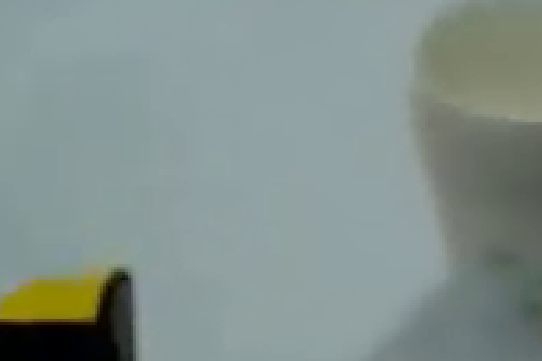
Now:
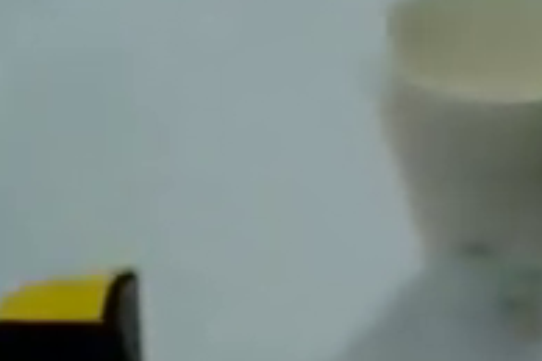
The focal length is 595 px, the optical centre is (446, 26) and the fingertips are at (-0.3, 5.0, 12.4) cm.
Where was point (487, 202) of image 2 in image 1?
[513, 214]
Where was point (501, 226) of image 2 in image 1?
[525, 236]
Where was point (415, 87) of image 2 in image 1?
[444, 106]
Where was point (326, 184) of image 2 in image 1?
[347, 194]
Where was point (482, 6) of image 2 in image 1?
[504, 30]
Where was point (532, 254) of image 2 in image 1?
out of view
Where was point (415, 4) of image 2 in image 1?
[439, 28]
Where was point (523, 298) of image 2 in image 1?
out of view
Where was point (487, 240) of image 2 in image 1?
[512, 250]
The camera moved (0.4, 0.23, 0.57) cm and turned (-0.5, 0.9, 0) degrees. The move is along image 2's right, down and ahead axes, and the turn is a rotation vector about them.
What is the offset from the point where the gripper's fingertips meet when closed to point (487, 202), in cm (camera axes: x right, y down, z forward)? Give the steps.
Match in image 1: (513, 214)
Lens distortion: too large to triangulate
Depth by eye ≈ 15.5 cm
Right of the camera = (x − centre x) × depth ÷ focal length = (487 − 446) × 15.5 ÷ 595 = 1.1 cm
Down from the camera = (y − centre y) × depth ÷ focal length = (202 − 26) × 15.5 ÷ 595 = 4.6 cm
Offset = (right, down, depth) − fingertips = (1.1, 4.6, 15.5) − (-0.3, 5.0, 12.4) = (1.4, -0.4, 3.1) cm
Would the fingertips close on that exact spot? no
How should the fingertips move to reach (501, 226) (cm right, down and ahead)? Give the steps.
Match in image 1: (525, 236)
Lens distortion: too large to triangulate
Depth by eye ≈ 16.0 cm
Right of the camera ≈ 1.6 cm
Down from the camera ≈ 5.6 cm
Offset = (right, down, depth) − fingertips = (1.6, 5.6, 16.0) − (-0.3, 5.0, 12.4) = (1.9, 0.6, 3.6) cm
Would the fingertips close on that exact spot? no
